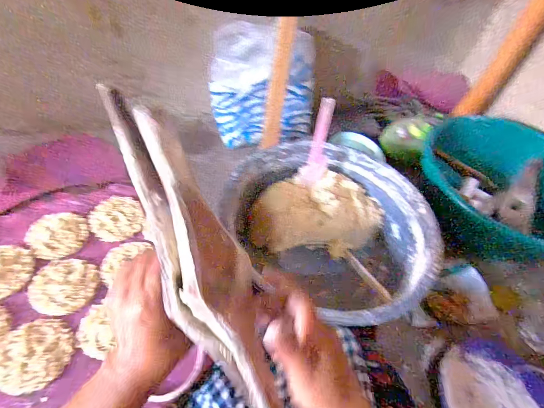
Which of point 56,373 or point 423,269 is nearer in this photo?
point 56,373

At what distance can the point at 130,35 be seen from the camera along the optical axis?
76.3cm

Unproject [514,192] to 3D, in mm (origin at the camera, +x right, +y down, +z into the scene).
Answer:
(637, -32, 799)

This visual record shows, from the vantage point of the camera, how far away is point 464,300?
65.7cm

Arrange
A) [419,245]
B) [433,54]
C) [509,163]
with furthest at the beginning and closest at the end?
[433,54], [509,163], [419,245]

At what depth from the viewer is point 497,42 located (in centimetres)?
89.4

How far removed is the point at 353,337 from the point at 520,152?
703 millimetres

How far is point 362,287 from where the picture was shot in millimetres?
689

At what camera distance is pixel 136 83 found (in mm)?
826

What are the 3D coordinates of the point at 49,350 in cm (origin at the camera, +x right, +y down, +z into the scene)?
(-26.1, 17.2, 35.8)

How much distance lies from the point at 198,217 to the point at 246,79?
68.0cm

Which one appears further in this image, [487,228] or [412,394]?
[487,228]

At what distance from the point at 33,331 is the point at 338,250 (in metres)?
0.562

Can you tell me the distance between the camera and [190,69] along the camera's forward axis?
0.878 metres

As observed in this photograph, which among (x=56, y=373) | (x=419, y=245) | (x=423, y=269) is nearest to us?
(x=56, y=373)

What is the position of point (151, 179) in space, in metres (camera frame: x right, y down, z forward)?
(-0.084, -0.017, 0.212)

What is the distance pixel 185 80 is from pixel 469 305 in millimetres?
921

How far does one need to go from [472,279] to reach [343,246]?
296 millimetres

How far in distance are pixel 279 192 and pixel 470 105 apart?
0.806 m

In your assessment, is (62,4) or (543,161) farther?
(543,161)

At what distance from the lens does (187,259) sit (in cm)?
21.2

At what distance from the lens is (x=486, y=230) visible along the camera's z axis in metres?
0.778

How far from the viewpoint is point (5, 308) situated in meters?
0.381
